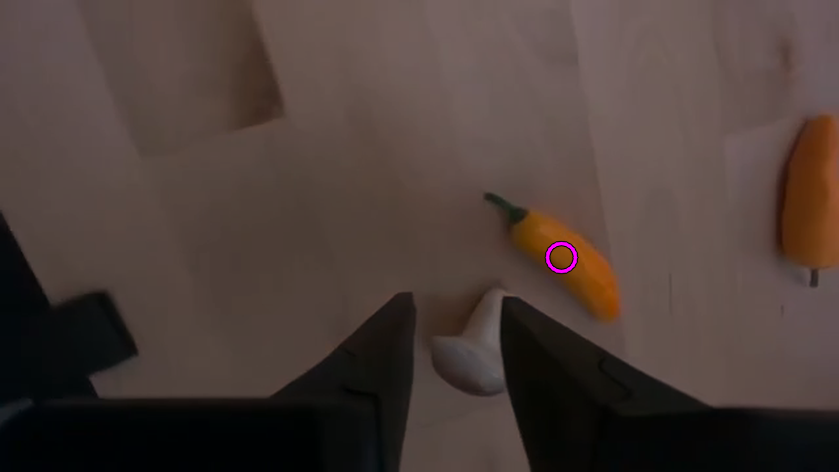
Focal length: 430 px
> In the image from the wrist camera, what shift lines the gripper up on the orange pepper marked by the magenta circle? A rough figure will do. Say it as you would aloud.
Right by four centimetres, then up by zero centimetres
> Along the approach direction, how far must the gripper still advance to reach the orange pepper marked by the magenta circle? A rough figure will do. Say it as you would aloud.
Three centimetres
